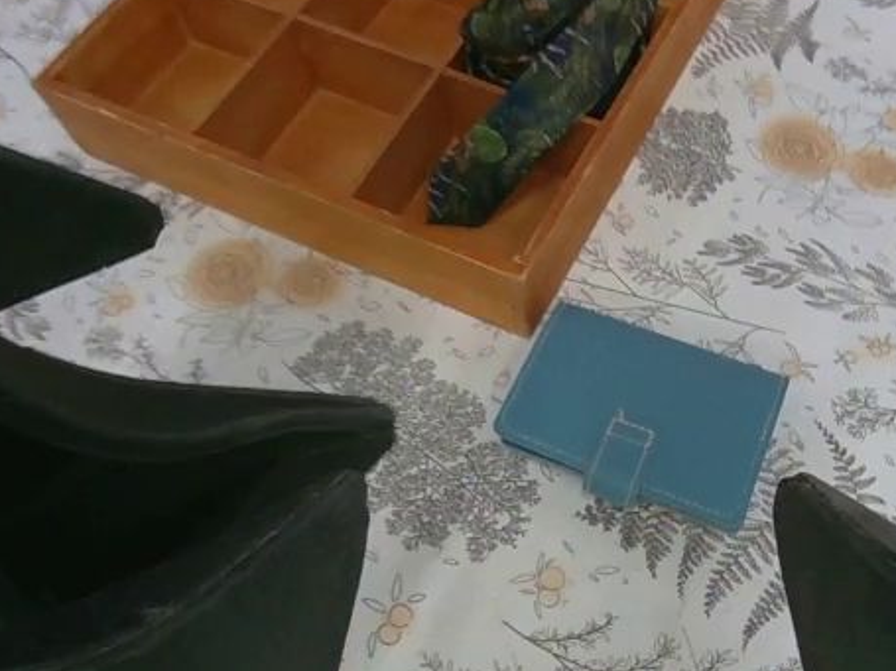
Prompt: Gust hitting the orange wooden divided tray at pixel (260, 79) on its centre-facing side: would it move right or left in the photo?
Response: left

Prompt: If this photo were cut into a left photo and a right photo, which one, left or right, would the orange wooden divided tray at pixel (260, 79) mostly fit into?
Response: left

